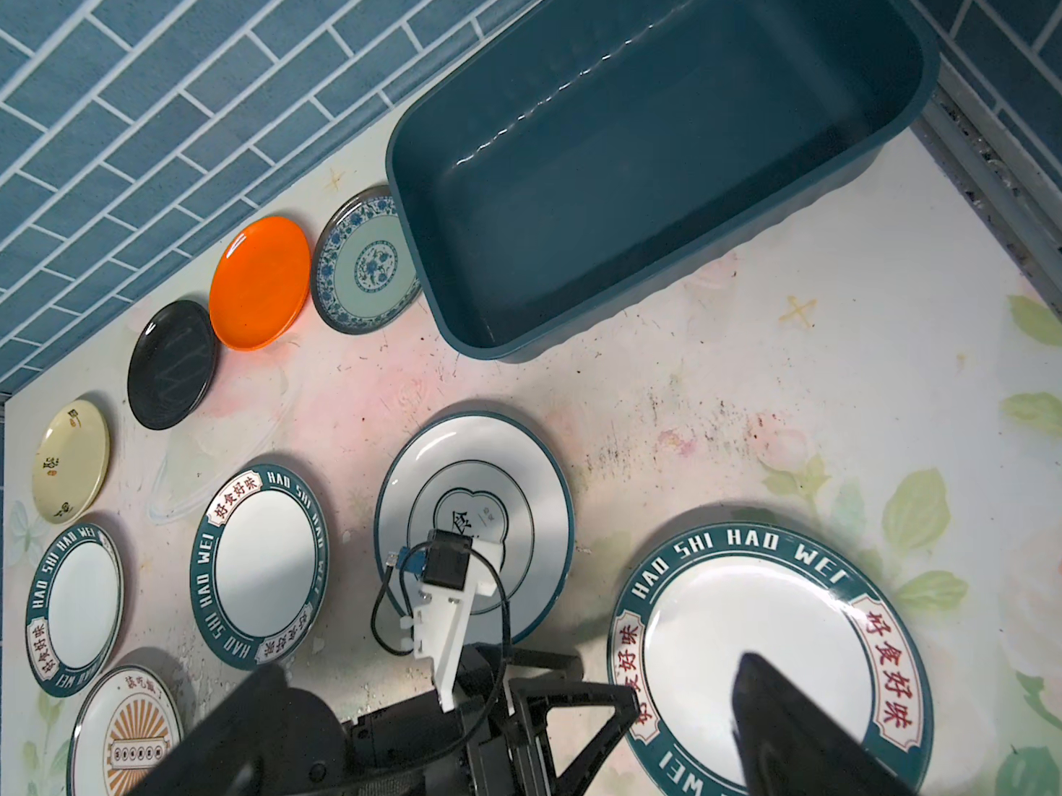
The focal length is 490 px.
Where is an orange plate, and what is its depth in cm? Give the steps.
Position in the image: (257, 295)
Edge pixels: (232, 348), (289, 220)
Apparent size = sqrt((289 - 232)^2 + (348 - 220)^2) = 140 px
Actual size ≈ 15.1 cm
Distance = focal length * actual size / apparent size = 490 * 15.1 / 140 = 52.9 cm
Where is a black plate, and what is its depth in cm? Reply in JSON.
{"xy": [175, 355], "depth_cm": 60.0}
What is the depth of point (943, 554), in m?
0.297
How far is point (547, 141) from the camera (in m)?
0.455
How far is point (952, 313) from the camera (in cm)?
31.8
